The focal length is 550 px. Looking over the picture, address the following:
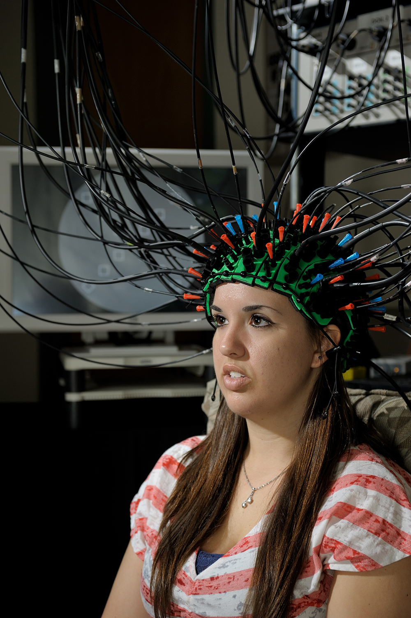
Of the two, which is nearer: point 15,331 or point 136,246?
point 136,246

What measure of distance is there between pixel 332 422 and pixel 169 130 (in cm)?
165

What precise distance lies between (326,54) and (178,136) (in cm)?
173

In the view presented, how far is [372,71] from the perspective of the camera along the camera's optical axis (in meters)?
1.36

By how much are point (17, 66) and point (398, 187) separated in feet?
5.83

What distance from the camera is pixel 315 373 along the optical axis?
855 mm

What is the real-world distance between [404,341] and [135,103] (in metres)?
1.35

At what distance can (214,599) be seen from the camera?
78cm

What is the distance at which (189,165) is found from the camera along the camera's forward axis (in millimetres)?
1775

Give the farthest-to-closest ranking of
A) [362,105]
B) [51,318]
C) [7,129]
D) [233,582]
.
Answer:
[7,129] → [51,318] → [362,105] → [233,582]

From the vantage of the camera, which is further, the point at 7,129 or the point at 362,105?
the point at 7,129

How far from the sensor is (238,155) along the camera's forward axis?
1.82m

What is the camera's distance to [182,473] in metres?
1.02

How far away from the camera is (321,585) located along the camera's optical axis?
2.49ft

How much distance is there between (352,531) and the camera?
726mm

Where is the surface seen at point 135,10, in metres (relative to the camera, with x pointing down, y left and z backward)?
(-1.15, 0.27, -2.10)

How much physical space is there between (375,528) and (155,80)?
1.89 metres

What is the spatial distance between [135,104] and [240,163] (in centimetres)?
58

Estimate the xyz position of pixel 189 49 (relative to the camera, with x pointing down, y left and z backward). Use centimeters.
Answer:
(-102, 6, -214)

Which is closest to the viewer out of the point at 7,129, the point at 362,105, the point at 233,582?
the point at 233,582

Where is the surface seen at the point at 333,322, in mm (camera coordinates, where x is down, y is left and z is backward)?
(20, -192, -822)

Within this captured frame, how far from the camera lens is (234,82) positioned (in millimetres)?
2211
